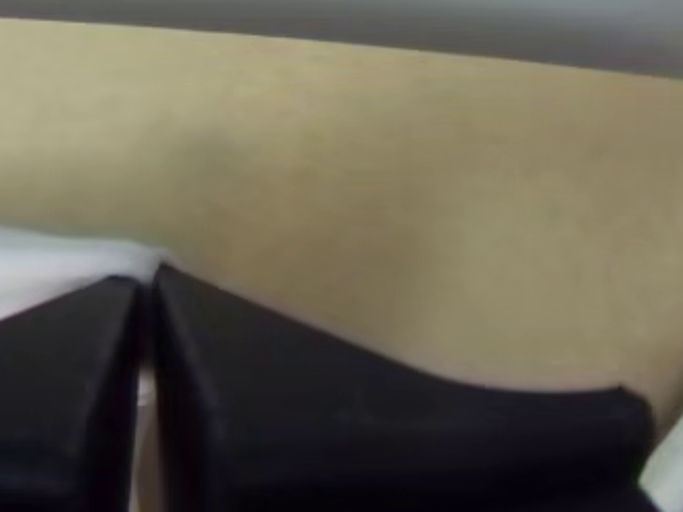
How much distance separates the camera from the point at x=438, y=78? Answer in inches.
~8.4 inches.

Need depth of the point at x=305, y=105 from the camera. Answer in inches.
~8.2 inches.

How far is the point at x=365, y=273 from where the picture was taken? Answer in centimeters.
~20.2 centimeters.

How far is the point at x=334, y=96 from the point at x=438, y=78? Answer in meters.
~0.033 meters.

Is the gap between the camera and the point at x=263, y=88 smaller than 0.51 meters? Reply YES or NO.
YES.

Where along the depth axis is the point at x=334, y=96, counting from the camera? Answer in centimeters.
~20.9 centimeters.

